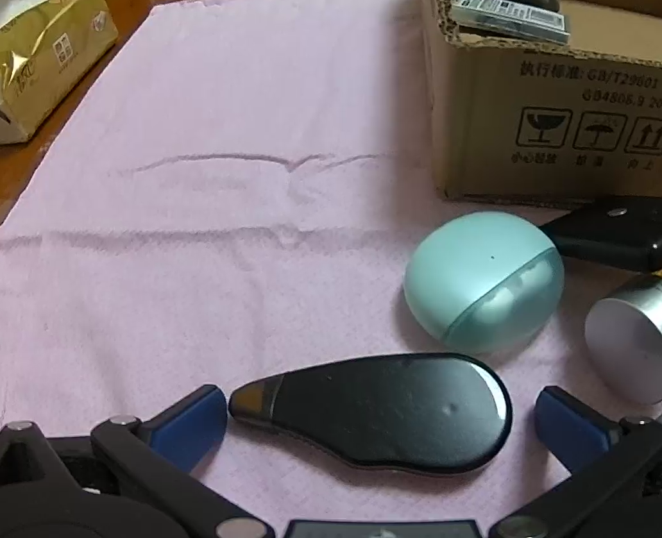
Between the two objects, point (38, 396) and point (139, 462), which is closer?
point (139, 462)

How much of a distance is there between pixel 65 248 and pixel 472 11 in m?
0.26

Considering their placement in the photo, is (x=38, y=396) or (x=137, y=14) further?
(x=137, y=14)

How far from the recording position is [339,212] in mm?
201

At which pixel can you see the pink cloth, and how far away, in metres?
(195, 244), 0.196 metres

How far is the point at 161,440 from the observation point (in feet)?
0.33

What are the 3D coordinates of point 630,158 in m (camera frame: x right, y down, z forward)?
(0.123, -0.047, 0.166)

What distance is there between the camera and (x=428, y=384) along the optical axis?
13.3 cm

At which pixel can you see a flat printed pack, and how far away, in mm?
[510, 15], 252 mm

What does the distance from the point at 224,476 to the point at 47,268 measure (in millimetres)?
132

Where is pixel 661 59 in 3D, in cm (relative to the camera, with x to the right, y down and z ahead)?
(22.9, -15.2, 25.5)

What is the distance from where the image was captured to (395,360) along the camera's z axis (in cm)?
13.9

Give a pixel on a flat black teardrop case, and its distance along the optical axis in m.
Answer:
(381, 414), 0.130 m

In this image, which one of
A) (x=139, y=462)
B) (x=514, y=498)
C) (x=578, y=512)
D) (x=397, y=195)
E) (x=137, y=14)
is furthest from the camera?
(x=137, y=14)

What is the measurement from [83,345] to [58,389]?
0.02 meters

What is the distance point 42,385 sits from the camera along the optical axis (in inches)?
6.37

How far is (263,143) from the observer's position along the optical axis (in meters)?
0.23

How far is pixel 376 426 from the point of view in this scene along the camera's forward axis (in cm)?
12.9

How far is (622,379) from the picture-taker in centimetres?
13.2

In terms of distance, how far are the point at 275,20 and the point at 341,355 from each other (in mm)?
272
